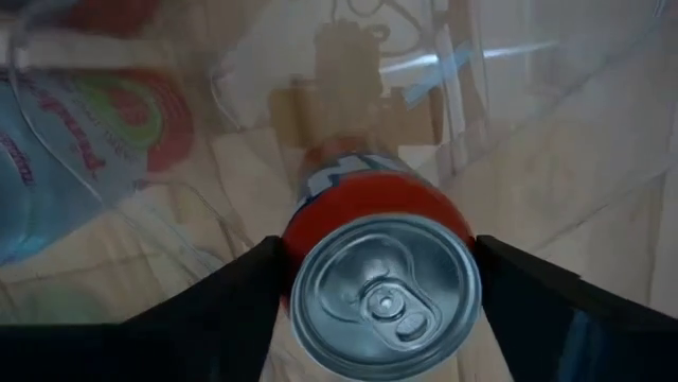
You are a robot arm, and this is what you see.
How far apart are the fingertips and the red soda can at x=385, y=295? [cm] 1.7 cm
